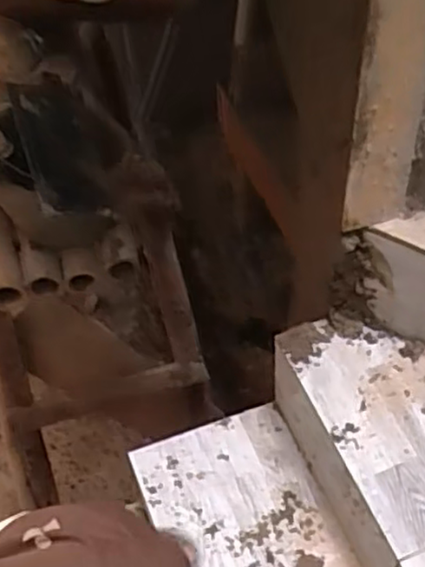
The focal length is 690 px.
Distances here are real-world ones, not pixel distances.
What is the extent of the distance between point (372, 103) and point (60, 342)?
115.4cm

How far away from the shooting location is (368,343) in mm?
1050

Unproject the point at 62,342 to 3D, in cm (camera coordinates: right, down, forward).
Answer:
(-36.4, 15.4, 176.0)

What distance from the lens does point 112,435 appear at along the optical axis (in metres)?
2.350

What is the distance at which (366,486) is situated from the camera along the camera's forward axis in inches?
35.07

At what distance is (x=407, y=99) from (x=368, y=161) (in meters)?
0.083

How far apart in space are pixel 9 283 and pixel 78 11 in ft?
1.794

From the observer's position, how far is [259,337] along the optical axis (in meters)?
2.624

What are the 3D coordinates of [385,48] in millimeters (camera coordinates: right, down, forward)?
(189, -250, 774)

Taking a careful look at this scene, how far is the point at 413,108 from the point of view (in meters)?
0.853

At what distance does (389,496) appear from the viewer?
87.7 cm

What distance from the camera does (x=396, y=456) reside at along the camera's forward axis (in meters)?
0.915

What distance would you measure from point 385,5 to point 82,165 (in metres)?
0.626

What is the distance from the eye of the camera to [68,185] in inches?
49.12

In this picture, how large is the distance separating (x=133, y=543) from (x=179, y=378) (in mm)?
1217

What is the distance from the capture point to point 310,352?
104.9 centimetres

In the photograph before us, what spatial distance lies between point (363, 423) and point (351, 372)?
0.089 m

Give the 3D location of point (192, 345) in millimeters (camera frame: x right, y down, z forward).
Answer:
(-49, 168, 1840)
